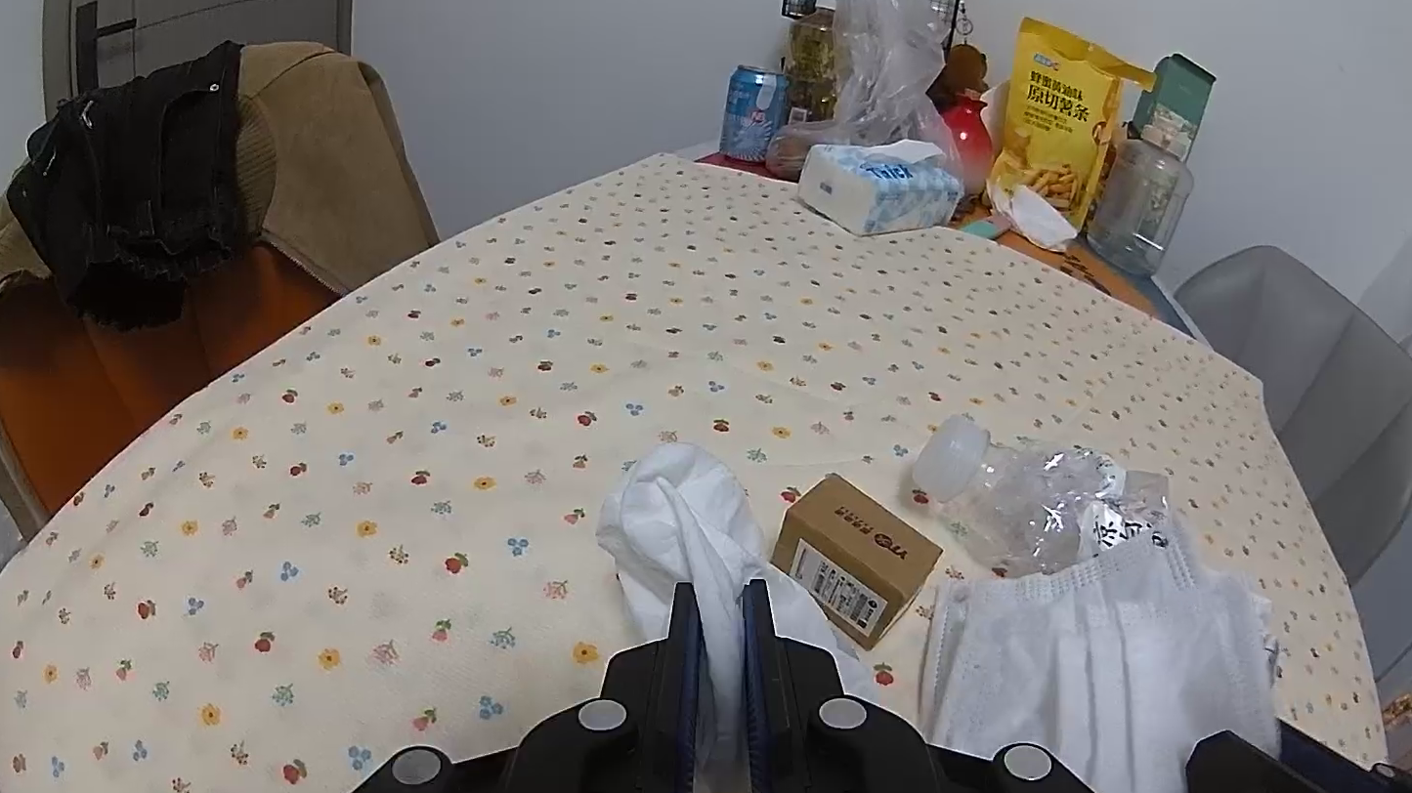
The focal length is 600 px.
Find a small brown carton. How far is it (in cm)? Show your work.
Location: (853, 553)
Opposite edges: (786, 514), (909, 603)
Apparent size = √((909 − 786)² + (603 − 514)²) = 152 px
Physical size ≈ 4.6 cm
Distance from the camera = focal length × physical size ÷ apparent size = 600 × 4.6 ÷ 152 = 18.2 cm
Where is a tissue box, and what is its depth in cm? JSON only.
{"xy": [880, 187], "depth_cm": 45.2}
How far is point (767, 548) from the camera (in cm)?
20.9
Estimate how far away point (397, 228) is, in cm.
44.4
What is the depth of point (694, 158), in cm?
64.1
